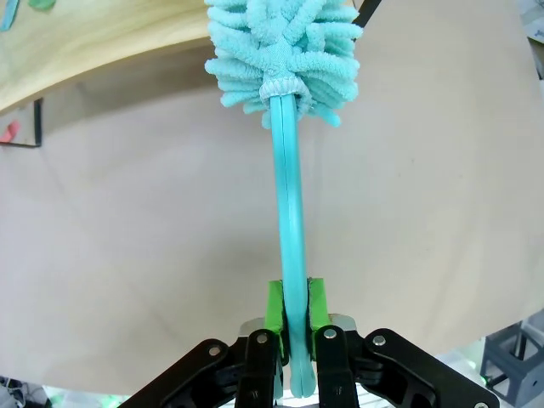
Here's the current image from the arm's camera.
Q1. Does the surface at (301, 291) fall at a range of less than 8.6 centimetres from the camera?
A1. No.

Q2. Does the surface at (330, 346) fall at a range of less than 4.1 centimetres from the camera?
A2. No.

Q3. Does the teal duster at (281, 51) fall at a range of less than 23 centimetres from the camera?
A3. Yes.

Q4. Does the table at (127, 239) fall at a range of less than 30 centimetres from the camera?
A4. No.

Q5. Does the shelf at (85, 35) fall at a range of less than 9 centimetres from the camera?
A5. No.

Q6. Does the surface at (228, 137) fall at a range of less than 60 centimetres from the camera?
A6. Yes.

